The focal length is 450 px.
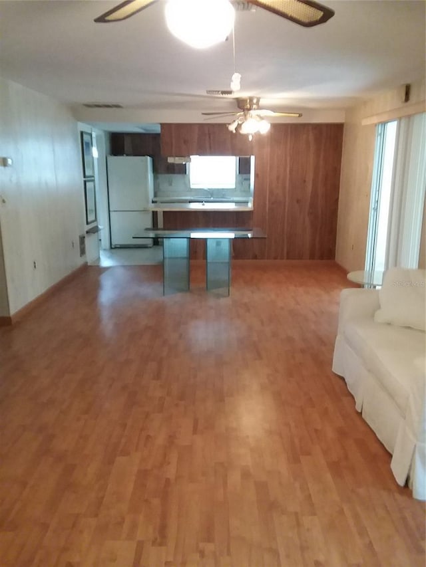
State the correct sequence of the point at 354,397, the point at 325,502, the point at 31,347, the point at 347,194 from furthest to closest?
the point at 347,194 > the point at 31,347 > the point at 354,397 > the point at 325,502

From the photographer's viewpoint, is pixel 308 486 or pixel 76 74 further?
pixel 76 74

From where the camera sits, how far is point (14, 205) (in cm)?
448

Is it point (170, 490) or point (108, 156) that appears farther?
point (108, 156)

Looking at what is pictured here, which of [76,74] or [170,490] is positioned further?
[76,74]

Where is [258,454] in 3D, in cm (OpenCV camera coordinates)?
(25, 94, 246)

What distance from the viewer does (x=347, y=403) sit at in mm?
2982

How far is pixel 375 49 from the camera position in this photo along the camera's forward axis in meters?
3.13

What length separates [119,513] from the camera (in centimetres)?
203

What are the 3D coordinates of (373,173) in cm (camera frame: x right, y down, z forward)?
(196, -135, 550)

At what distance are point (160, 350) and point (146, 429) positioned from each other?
1.19m

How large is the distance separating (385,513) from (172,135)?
19.3 ft

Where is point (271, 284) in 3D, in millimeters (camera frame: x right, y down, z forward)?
(798, 9, 6066)

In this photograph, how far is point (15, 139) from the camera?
4516 millimetres

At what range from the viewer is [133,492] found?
2.17 meters

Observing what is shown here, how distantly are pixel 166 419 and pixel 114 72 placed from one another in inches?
115

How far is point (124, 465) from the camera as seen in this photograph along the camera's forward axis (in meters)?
2.36

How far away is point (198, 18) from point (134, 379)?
8.17 ft

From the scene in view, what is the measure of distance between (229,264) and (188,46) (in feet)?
9.54

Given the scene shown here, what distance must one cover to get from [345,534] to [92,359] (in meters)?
2.40

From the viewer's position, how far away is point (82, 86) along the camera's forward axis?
4.61m

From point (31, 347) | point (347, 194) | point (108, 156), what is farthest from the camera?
point (108, 156)

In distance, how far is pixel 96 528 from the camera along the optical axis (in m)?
1.95
